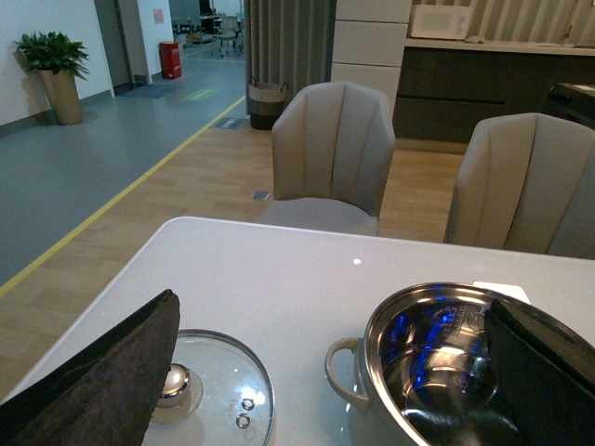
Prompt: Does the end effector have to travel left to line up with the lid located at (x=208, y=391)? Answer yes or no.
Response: yes

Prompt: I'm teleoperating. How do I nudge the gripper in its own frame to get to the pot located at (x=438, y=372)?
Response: Go 6.4 in right, 11.9 in down and 8.7 in forward.

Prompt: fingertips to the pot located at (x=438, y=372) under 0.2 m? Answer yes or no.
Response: no

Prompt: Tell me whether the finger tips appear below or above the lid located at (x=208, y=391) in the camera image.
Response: In the camera image, the finger tips are above the lid located at (x=208, y=391).

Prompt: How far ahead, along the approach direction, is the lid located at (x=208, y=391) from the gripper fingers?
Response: 8.7 in in the pointing direction.

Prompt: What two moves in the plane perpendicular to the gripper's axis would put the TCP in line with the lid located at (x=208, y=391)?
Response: In the gripper's frame, pointing the fingers straight at the lid located at (x=208, y=391) calls for a shift of 4.7 in left and 13.3 in down.

